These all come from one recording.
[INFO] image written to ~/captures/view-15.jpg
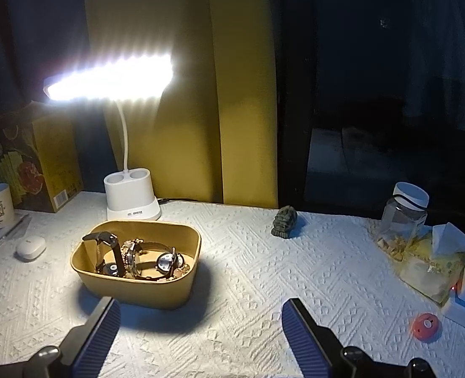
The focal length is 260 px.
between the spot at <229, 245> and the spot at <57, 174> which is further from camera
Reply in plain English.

That would be the spot at <57, 174>.

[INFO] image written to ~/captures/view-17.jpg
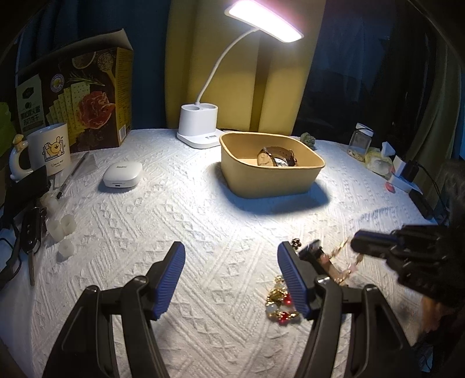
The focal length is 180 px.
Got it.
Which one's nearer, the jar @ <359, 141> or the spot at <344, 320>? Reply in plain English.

The nearer one is the spot at <344, 320>.

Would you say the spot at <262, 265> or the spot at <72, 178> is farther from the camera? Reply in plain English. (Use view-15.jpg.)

My answer is the spot at <72, 178>.

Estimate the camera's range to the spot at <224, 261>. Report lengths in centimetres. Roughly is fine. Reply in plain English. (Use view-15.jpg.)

About 37 centimetres from the camera.

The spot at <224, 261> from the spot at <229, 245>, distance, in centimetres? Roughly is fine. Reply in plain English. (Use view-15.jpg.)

approx 4 centimetres

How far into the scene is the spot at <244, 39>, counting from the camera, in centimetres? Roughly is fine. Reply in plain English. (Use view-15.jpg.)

34 centimetres, roughly.

